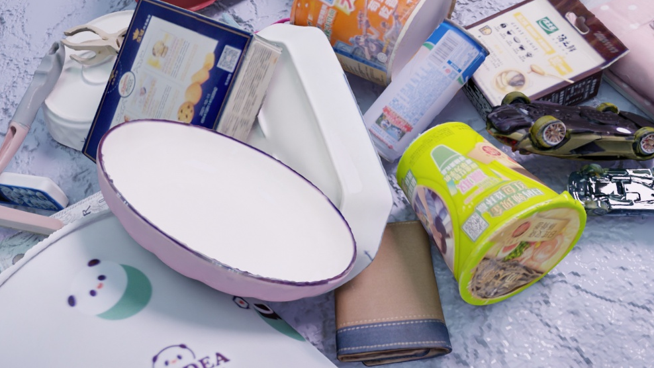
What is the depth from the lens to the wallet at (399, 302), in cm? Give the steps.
Edges: (393, 222), (392, 363)
Real span across the line of sight ≈ 11.8 cm
Span in pixels = sqrt((393 - 392)^2 + (363 - 222)^2) = 141 px
Focal length ≈ 610 px
Distance = focal length * real span / span in pixels = 610 * 11.8 / 141 = 51.0 cm
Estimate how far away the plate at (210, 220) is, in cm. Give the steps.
Edges: (97, 155), (353, 266)
Real span across the line of sight ≈ 19.6 cm
Span in pixels = sqrt((353 - 97)^2 + (266 - 155)^2) = 279 px
Distance = focal length * real span / span in pixels = 610 * 19.6 / 279 = 42.9 cm
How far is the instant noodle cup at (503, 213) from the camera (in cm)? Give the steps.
Edges: (445, 122), (535, 282)
Real span across the line of sight ≈ 14.9 cm
Span in pixels = sqrt((535 - 445)^2 + (282 - 122)^2) = 184 px
Distance = focal length * real span / span in pixels = 610 * 14.9 / 184 = 49.4 cm
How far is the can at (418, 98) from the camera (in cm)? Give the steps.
Edges: (469, 34), (374, 145)
Real span across the line of sight ≈ 13.6 cm
Span in pixels = sqrt((469 - 374)^2 + (145 - 34)^2) = 146 px
Distance = focal length * real span / span in pixels = 610 * 13.6 / 146 = 56.8 cm
